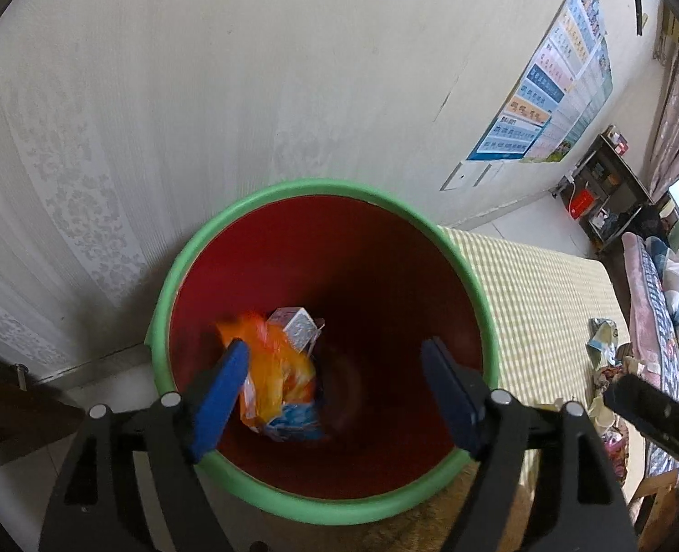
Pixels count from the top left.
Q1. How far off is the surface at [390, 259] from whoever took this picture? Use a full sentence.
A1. The camera sees the surface at [390, 259] at a depth of 26.1 cm.

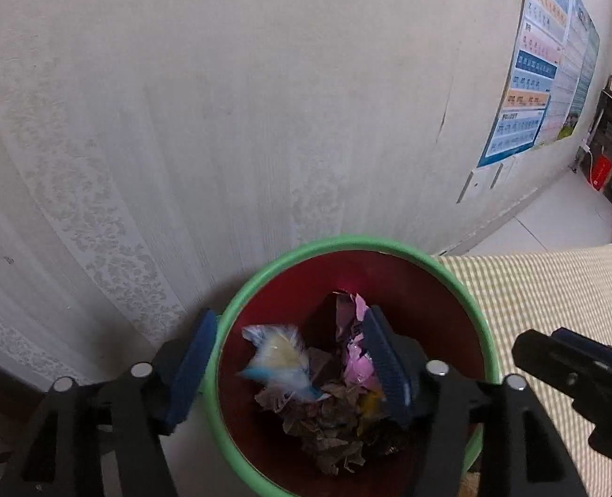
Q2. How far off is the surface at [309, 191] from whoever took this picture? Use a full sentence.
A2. The camera sees the surface at [309, 191] at a depth of 34.6 cm.

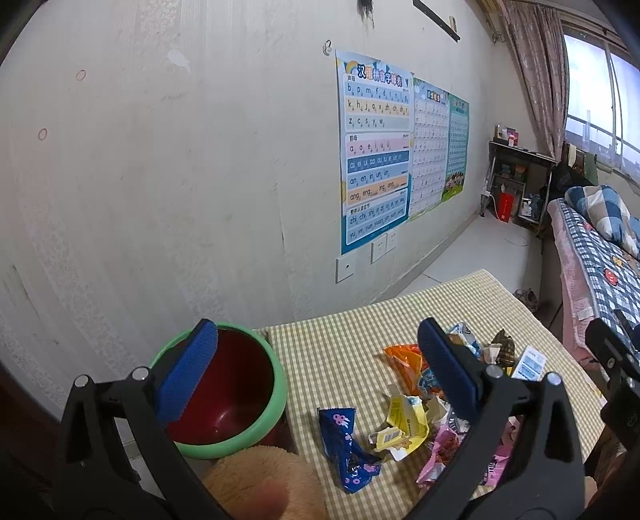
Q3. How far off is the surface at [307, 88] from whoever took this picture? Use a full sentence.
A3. The camera sees the surface at [307, 88] at a depth of 44.9 cm.

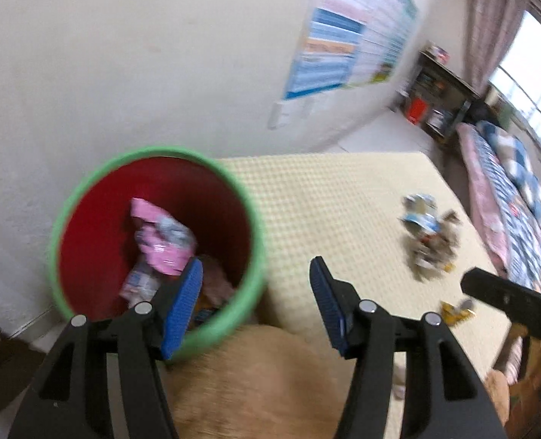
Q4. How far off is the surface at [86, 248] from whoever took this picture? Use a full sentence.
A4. The camera sees the surface at [86, 248] at a depth of 22.8 cm.

